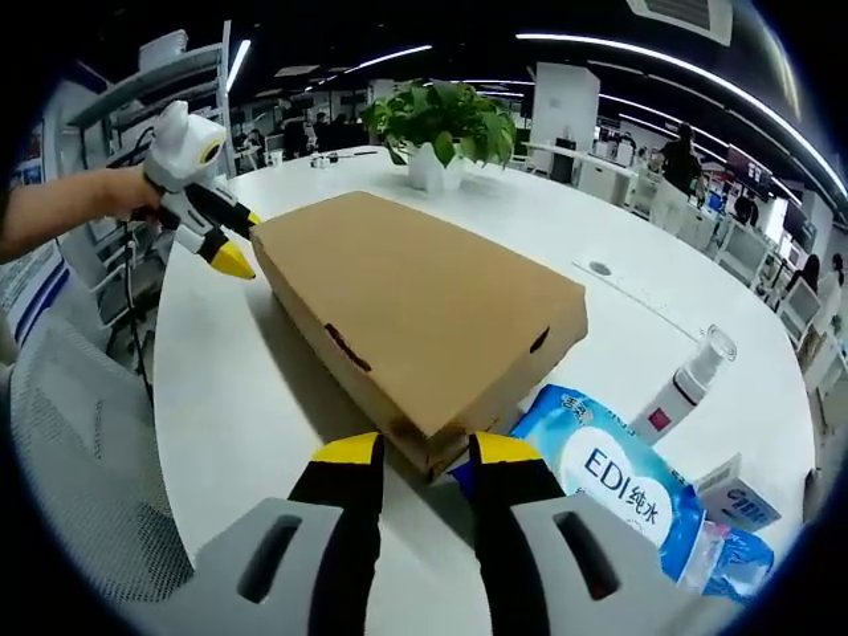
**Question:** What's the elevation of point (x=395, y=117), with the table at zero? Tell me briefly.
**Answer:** It's 189 millimetres up.

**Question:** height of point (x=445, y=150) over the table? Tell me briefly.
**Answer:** Its height is 118 millimetres.

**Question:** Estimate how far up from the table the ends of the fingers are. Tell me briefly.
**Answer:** The tips are 65 millimetres up.

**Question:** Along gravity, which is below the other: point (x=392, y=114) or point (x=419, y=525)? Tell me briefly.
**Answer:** It's point (x=419, y=525).

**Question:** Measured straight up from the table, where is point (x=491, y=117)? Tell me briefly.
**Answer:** Its height is 200 millimetres.

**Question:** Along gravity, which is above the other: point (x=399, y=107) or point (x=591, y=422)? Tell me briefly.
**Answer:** Point (x=399, y=107) is higher.

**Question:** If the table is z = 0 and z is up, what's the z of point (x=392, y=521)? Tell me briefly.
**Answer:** Its height is 0 millimetres.

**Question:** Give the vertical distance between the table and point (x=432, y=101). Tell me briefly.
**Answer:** Its height is 227 millimetres.

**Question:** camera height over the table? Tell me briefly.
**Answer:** It's 190 millimetres up.

